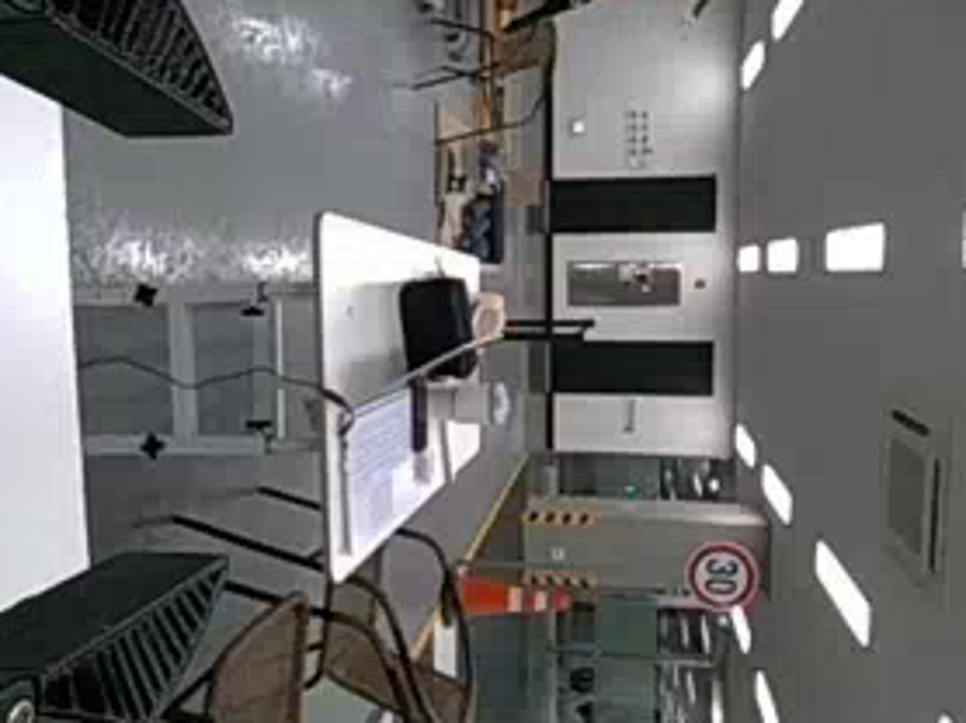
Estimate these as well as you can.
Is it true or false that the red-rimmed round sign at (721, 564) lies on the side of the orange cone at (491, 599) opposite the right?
False.
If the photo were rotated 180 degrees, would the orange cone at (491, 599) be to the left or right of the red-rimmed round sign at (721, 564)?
Right.
